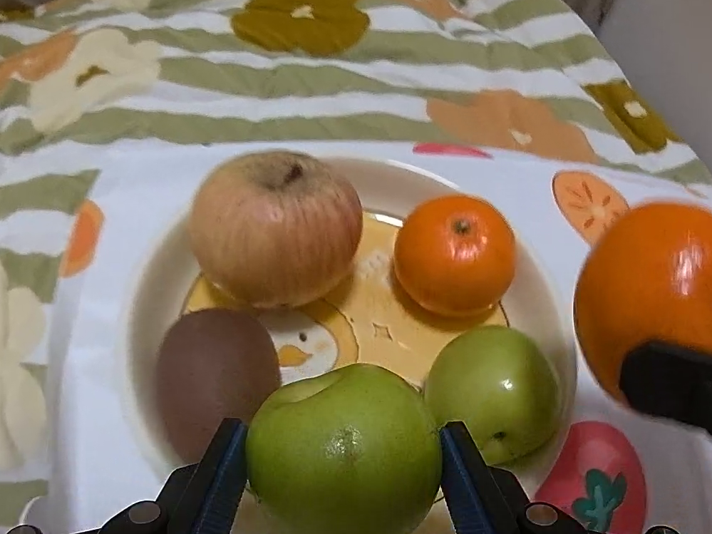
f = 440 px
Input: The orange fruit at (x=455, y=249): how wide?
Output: 5.7 cm
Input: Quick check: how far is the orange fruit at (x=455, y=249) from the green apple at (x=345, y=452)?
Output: 11.7 cm
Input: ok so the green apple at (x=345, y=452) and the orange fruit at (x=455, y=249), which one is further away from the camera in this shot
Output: the orange fruit
